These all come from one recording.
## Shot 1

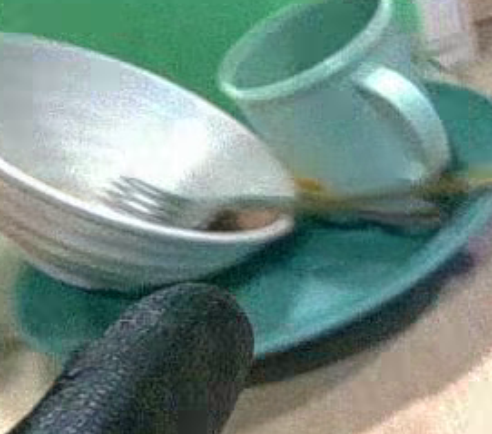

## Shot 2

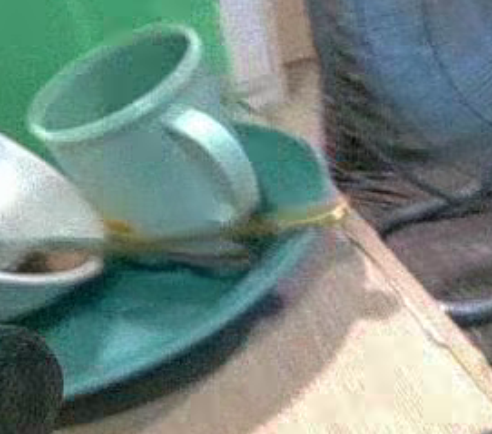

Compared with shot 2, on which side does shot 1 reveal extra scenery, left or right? left
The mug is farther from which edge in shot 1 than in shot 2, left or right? left
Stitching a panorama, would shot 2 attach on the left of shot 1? no
